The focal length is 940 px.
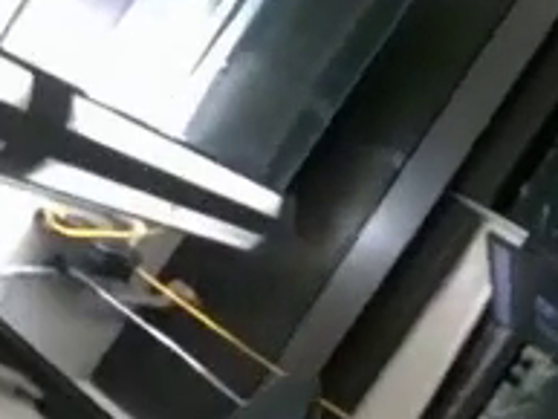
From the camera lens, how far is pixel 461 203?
12.087 ft

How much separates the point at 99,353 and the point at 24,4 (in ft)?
6.35

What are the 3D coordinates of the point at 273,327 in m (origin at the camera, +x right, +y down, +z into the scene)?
(-0.013, 0.470, 3.698)

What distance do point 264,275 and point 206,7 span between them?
4.369 ft

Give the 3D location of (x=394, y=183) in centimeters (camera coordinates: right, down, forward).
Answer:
(45.9, -9.8, 363.3)

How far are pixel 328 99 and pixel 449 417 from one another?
1327 mm

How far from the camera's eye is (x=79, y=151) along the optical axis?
6.229ft

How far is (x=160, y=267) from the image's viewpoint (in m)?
3.80

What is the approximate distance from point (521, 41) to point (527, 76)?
0.15m

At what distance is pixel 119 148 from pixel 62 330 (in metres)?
1.69

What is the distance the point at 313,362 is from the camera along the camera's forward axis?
12.008ft

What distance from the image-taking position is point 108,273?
11.651 feet

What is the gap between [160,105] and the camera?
275.0cm

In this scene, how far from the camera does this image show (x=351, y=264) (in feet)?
11.95

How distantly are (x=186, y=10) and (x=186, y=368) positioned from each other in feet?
5.28

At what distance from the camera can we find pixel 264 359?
369.6cm

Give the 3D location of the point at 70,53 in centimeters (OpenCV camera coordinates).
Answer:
(-49.8, -37.6, 235.5)

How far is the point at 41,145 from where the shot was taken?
180.1 centimetres
